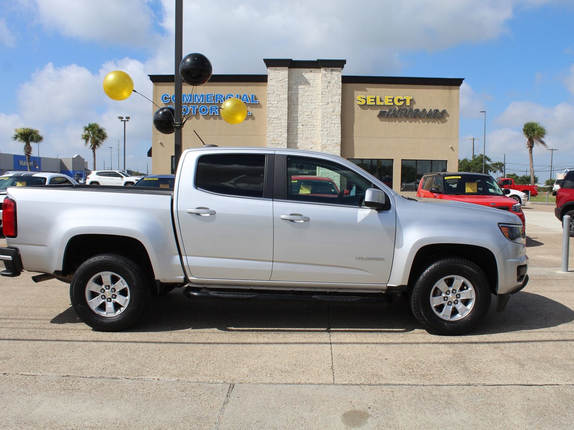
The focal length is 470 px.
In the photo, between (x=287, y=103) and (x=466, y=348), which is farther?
(x=287, y=103)

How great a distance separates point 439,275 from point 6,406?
151 inches

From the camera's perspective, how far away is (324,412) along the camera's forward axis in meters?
3.30

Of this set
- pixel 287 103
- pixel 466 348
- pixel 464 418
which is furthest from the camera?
pixel 287 103

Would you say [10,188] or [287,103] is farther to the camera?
[287,103]

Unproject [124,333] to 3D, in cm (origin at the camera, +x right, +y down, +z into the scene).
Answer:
(-170, 123, 498)

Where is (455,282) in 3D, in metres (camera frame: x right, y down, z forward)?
(1.72, 0.69, 4.81)

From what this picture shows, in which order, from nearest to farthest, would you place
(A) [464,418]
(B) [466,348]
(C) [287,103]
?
(A) [464,418] → (B) [466,348] → (C) [287,103]

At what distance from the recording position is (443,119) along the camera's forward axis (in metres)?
27.8

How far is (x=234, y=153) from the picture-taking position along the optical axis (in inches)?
198

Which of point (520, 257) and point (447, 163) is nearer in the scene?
point (520, 257)

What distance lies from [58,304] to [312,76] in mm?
23671

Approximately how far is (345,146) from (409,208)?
23.6m

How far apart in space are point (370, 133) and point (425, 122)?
133 inches

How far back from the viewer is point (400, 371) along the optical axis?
4.00m

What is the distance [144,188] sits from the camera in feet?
19.0

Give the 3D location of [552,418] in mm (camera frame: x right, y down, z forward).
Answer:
(1823, 1396, 3219)

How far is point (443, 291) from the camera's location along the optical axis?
4.82 m

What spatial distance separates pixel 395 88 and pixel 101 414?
88.9ft

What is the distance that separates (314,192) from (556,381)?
274 cm

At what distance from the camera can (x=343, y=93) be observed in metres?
27.7

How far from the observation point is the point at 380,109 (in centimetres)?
2786

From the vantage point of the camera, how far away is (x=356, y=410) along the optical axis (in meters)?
3.34
